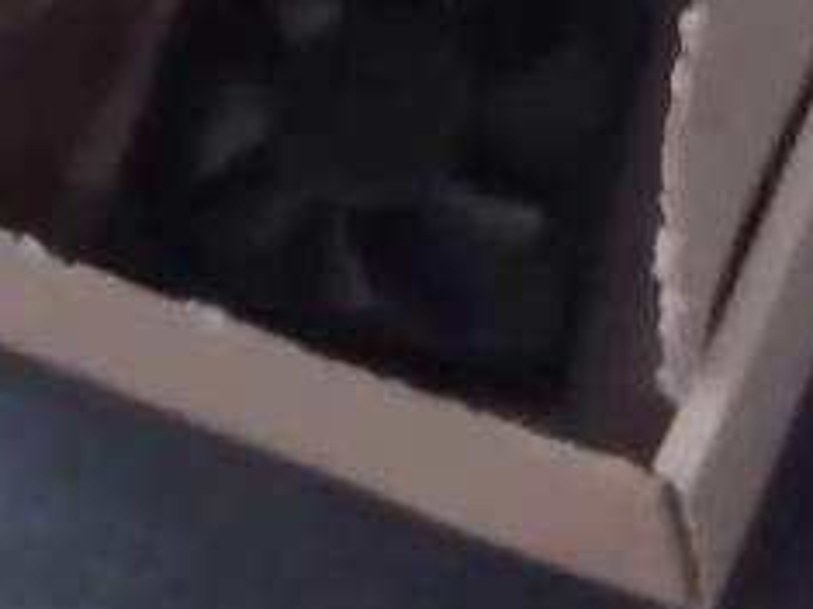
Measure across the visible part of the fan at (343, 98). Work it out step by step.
Physical size ≈ 9.6 cm
Edge pixels: (168, 50), (612, 172)
Size in the image = √((612 − 168)² + (172 − 50)²) = 460 px
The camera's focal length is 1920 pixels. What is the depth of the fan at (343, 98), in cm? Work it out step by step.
Distance from the camera = focal length × physical size / size in the image = 1920 × 9.6 / 460 = 40.1 cm
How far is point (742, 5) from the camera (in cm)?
25.5
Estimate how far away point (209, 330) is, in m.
0.315
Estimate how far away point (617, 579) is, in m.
0.356
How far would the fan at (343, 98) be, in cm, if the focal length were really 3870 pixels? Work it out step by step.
Distance from the camera = focal length × physical size / size in the image = 3870 × 9.6 / 460 = 80.8 cm
